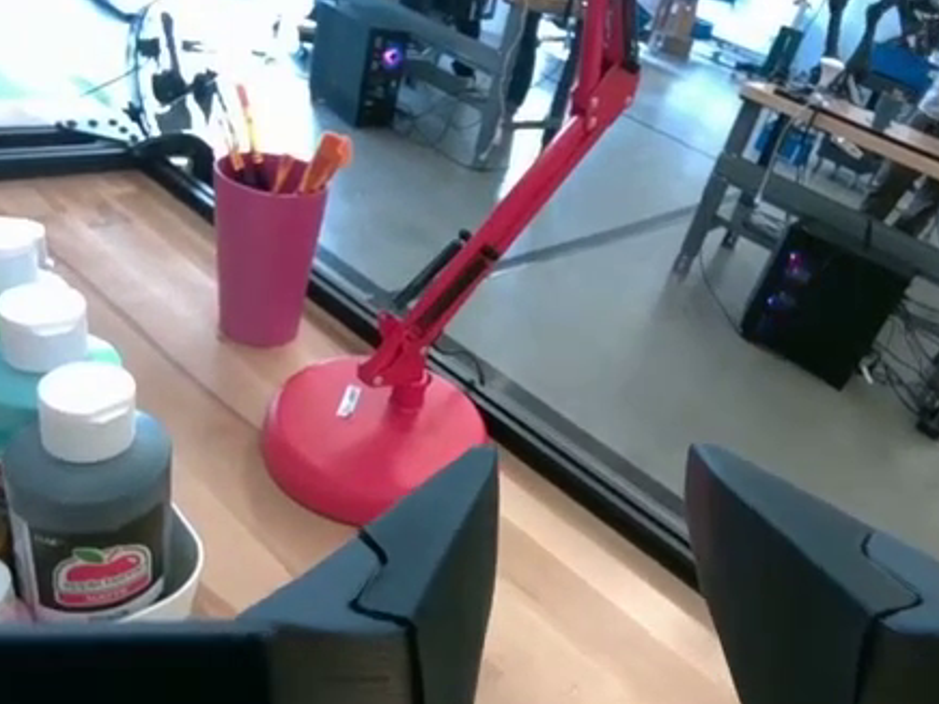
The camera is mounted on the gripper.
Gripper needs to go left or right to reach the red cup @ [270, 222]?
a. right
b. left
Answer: b
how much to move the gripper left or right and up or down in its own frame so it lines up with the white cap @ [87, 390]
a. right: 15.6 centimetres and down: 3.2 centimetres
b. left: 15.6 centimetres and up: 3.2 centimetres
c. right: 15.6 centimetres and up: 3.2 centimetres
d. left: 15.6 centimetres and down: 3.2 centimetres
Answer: d
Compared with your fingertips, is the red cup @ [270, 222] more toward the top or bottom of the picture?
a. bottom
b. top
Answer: b
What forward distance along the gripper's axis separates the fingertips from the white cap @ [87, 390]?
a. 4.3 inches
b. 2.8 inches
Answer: a
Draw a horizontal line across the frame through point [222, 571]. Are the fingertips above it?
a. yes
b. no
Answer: a
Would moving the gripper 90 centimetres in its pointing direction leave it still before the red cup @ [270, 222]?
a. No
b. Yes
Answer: a
